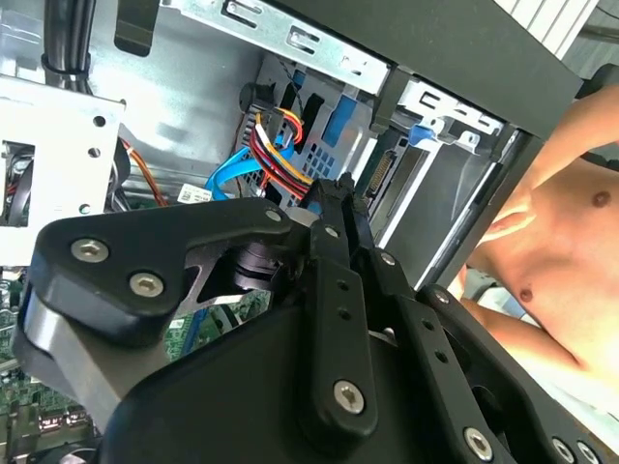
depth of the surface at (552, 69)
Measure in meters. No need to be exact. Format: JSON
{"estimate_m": 0.19}
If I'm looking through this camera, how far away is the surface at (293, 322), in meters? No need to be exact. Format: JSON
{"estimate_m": 0.08}
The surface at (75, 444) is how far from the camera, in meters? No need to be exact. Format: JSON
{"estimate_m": 0.34}
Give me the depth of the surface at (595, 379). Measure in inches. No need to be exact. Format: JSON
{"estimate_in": 26}
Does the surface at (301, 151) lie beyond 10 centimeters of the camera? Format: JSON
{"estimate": true}
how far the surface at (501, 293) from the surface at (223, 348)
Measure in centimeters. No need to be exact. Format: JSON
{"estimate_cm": 274}
